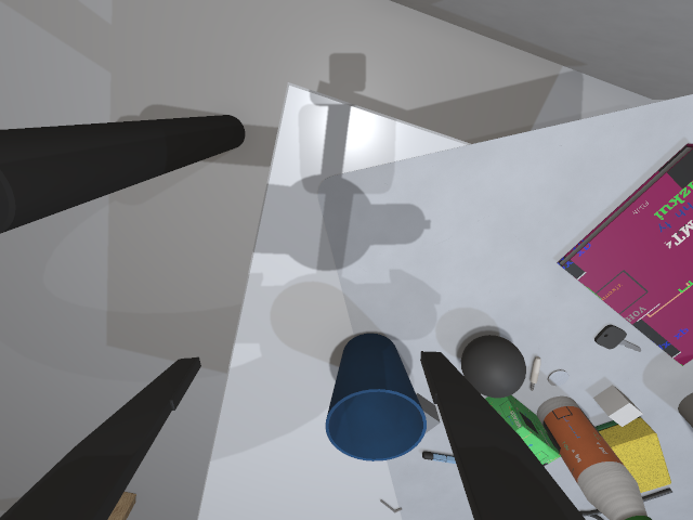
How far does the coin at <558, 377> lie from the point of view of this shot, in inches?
15.7 in
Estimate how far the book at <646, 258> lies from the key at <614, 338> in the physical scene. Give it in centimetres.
9.9 cm
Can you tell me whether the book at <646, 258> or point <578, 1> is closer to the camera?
The book at <646, 258>
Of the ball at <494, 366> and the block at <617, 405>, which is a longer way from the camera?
The block
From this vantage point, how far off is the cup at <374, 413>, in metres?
0.360 m
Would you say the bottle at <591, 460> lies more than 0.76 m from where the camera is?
No
